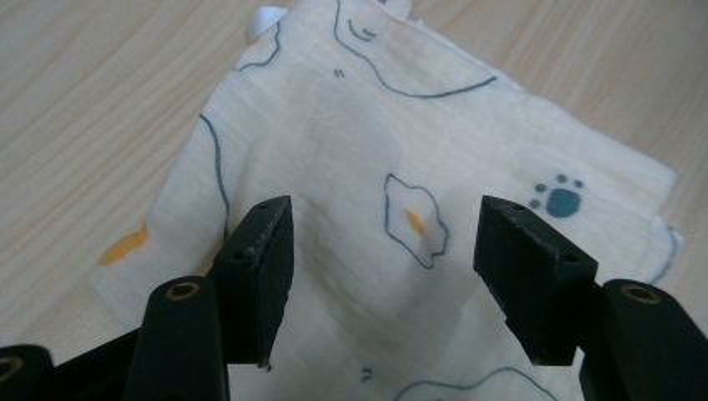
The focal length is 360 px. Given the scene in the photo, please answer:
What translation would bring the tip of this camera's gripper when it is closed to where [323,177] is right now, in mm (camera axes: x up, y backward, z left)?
(14, -7, 20)

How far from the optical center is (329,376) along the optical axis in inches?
3.61

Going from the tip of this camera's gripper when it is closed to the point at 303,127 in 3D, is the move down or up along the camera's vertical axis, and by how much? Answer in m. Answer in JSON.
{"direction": "up", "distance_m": 0.032}

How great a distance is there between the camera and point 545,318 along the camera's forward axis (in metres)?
0.068

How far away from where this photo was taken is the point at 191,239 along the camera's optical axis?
4.09 inches

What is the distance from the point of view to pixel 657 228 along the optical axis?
124mm

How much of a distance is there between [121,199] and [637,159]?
18.1cm

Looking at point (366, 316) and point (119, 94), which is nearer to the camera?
point (366, 316)

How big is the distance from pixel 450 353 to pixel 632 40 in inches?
6.10

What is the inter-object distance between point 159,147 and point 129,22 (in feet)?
0.209

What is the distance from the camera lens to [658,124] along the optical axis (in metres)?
0.143

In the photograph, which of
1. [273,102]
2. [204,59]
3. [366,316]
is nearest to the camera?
[366,316]

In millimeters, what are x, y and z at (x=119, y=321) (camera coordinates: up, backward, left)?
(-40, -118, 77)

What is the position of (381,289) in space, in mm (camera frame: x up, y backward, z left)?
(-27, -108, -9)

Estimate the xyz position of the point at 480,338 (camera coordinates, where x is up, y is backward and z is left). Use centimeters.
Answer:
(-4.1, -10.7, -3.8)

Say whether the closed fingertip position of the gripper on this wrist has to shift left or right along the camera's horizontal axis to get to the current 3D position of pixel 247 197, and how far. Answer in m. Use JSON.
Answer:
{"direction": "left", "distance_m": 0.041}

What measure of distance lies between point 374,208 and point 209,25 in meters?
0.110

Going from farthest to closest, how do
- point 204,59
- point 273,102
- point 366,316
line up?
1. point 204,59
2. point 273,102
3. point 366,316

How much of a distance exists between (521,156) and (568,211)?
23 mm

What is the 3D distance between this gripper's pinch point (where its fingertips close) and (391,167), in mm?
20

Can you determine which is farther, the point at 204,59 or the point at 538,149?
the point at 204,59

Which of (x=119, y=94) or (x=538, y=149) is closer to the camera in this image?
(x=538, y=149)

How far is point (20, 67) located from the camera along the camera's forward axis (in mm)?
147

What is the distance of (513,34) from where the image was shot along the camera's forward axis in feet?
0.511

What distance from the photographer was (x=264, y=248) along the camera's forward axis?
7.2cm

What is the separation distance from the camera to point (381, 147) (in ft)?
0.404

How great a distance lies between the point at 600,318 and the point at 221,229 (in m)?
0.091
